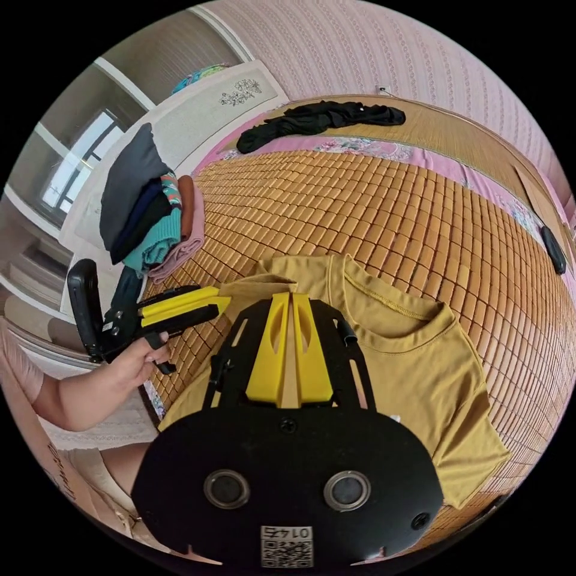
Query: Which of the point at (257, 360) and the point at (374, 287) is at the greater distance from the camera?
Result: The point at (374, 287)
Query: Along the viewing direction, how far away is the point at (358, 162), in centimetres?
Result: 28.3 cm
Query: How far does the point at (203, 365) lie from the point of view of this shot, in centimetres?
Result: 25.1 cm
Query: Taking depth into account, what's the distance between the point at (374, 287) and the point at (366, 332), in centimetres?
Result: 5.7 cm
